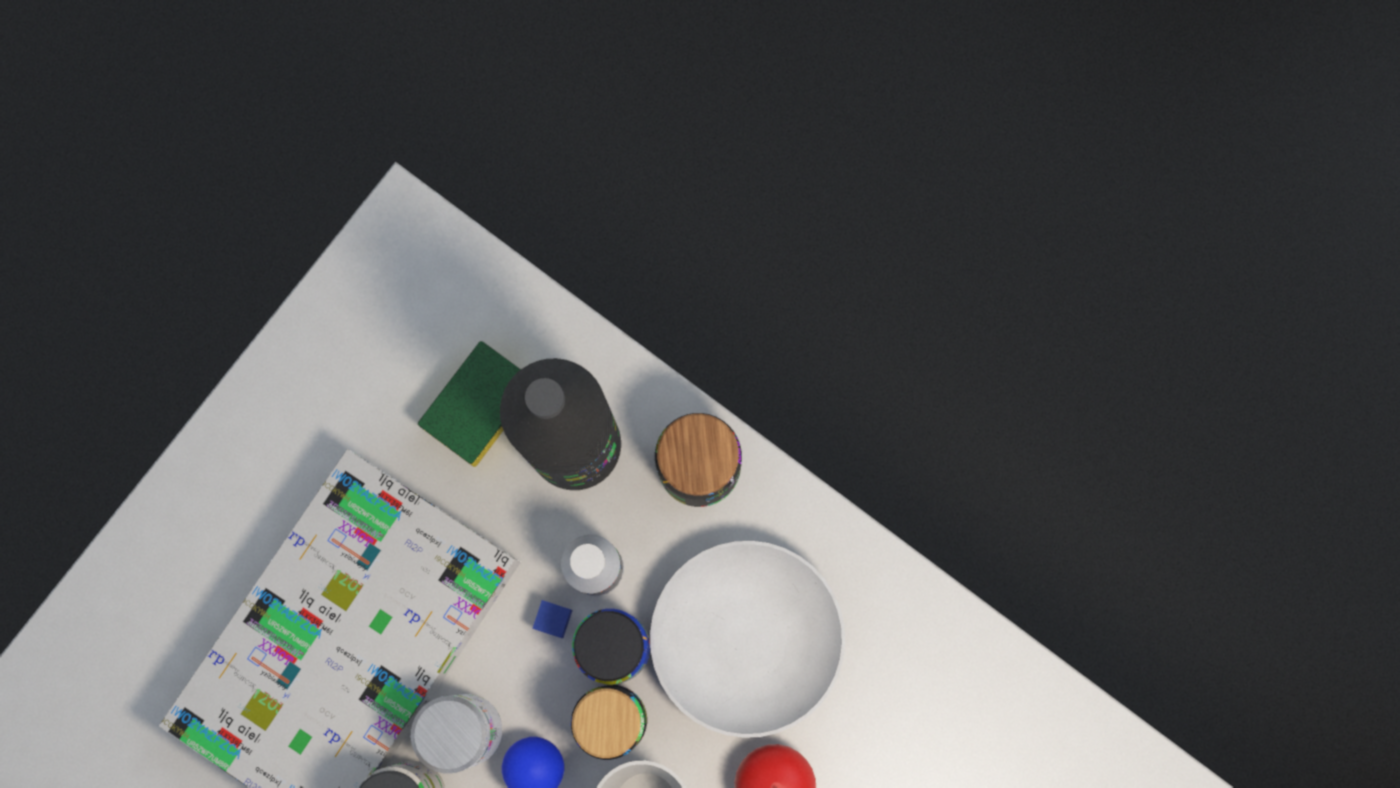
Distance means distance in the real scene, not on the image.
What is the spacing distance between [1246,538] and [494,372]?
1216mm

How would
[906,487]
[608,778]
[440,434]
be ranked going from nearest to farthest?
1. [608,778]
2. [440,434]
3. [906,487]

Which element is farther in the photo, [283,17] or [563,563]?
[283,17]

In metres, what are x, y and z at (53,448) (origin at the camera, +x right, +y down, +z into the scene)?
(-0.880, 0.074, 2.535)

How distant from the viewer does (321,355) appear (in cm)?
177.7

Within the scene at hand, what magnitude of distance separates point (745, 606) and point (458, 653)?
26.9 centimetres

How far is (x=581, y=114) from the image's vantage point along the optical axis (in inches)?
102.18

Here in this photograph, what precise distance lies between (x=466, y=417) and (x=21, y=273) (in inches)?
44.06

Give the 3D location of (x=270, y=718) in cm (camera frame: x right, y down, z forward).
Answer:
(-38.6, 29.2, 167.7)

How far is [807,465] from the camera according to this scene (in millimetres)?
2521

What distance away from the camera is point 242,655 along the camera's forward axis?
1.685 metres

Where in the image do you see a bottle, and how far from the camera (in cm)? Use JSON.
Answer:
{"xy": [592, 565], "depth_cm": 162.8}

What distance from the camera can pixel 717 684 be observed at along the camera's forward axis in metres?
1.722

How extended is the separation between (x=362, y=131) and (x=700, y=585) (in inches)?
44.45

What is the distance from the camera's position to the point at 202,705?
1679mm

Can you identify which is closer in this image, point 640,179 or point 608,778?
point 608,778

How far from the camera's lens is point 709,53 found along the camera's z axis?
260.6cm

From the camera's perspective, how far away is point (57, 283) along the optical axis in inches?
101.13
